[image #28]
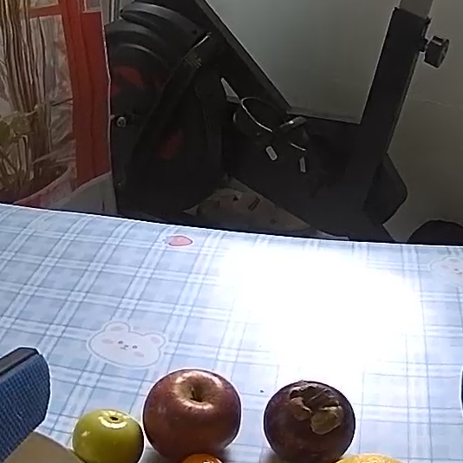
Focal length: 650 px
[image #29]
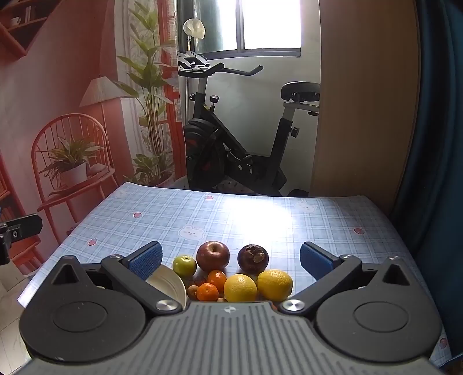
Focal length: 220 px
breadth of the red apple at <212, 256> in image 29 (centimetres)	6.1
